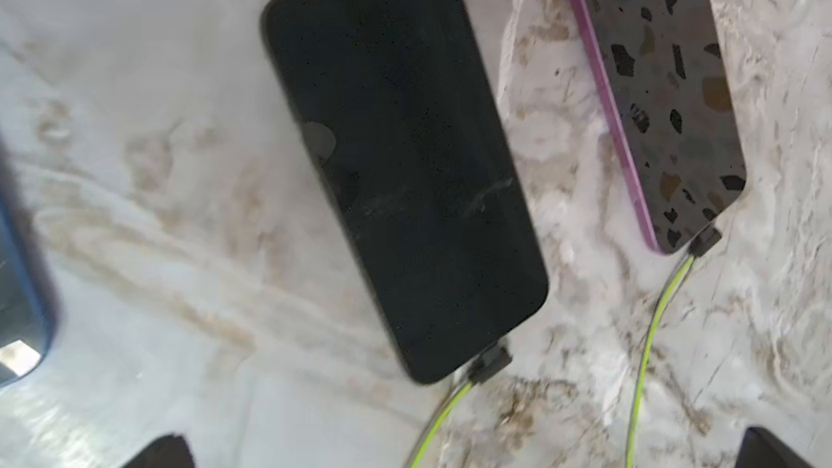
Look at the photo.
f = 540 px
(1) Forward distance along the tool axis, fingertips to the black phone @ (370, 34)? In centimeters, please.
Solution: 11.9 centimeters
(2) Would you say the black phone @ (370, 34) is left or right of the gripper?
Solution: Left
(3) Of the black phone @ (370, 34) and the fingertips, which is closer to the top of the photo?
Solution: The black phone @ (370, 34)
